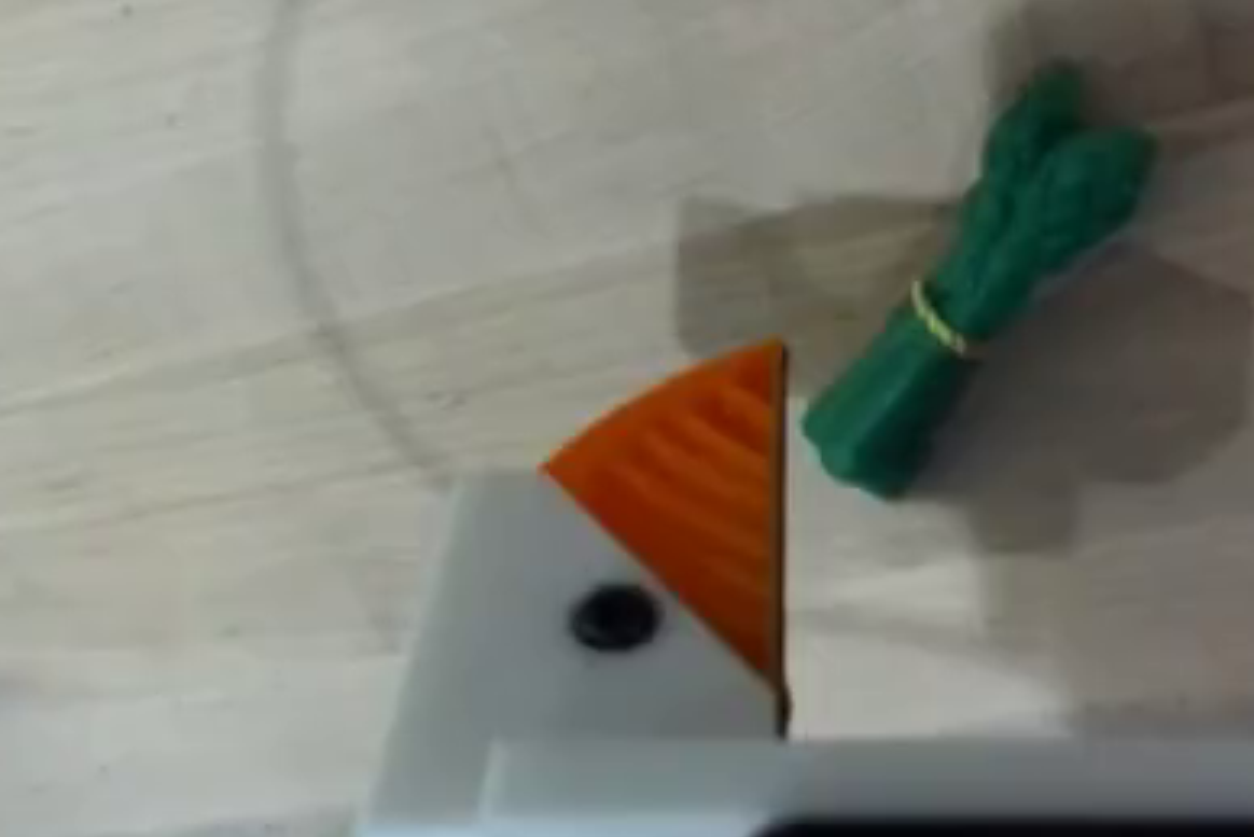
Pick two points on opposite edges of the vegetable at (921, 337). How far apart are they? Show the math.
Physical size ≈ 9.1 cm
Edge pixels: (819, 462), (1100, 123)
Apparent size = √((1100 − 819)² + (462 − 123)²) = 440 px
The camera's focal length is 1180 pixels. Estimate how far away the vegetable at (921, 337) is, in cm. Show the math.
Depth = focal length × physical size / apparent size = 1180 × 9.1 / 440 = 24.4 cm
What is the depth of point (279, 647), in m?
0.329
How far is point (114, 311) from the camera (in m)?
0.306
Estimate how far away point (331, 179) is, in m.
0.283
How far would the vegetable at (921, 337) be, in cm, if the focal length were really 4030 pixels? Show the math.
Depth = focal length × physical size / apparent size = 4030 × 9.1 / 440 = 83.3 cm
